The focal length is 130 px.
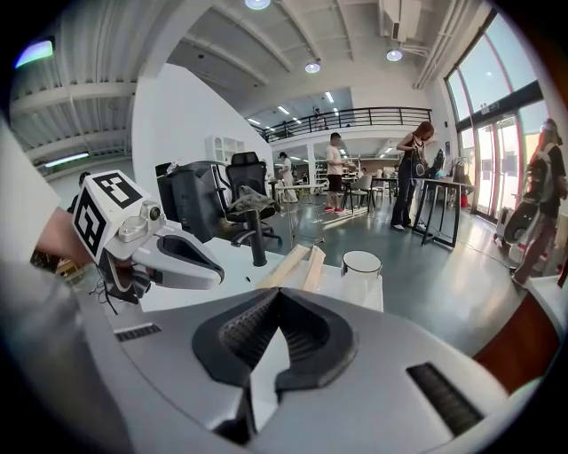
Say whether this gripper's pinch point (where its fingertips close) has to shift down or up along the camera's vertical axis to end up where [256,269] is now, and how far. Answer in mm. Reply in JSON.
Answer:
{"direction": "down", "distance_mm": 89}

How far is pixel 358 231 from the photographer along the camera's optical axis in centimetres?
171.2

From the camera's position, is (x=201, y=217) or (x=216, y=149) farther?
(x=216, y=149)

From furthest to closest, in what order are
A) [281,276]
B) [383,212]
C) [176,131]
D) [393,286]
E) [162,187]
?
[383,212], [176,131], [162,187], [393,286], [281,276]

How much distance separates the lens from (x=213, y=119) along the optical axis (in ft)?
8.072

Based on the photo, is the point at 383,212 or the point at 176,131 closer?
the point at 176,131

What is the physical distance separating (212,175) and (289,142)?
5236 mm

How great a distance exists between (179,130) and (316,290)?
3249 mm

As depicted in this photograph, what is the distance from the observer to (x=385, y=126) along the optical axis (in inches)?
143.61

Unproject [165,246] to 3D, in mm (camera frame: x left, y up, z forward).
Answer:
(152, -30, 143)

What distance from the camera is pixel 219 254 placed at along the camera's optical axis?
50.0 cm

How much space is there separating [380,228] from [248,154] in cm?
214.6

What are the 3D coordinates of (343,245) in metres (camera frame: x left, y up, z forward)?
(-0.707, -0.247, 1.433)

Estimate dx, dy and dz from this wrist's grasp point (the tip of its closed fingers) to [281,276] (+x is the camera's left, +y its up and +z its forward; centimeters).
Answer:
(-0.8, -8.8, 23.7)

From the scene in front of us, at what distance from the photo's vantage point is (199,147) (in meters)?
2.340

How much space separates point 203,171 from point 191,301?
1.420m

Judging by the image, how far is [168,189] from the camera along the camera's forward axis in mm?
1379

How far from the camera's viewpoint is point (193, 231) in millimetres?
1379

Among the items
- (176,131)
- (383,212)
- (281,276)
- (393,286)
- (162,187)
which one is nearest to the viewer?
(281,276)

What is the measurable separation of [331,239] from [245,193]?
1.193 m

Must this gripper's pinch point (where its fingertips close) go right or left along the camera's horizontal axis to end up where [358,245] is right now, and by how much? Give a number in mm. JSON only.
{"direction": "right", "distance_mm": 876}

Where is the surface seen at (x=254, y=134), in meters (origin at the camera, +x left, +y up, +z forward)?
(0.837, 2.745, 3.647)

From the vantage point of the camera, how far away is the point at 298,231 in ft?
6.295

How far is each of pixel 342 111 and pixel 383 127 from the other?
1792mm

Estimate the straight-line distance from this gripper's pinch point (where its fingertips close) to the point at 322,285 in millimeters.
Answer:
249

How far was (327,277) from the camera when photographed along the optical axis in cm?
32.9

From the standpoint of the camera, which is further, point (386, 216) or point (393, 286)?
point (386, 216)
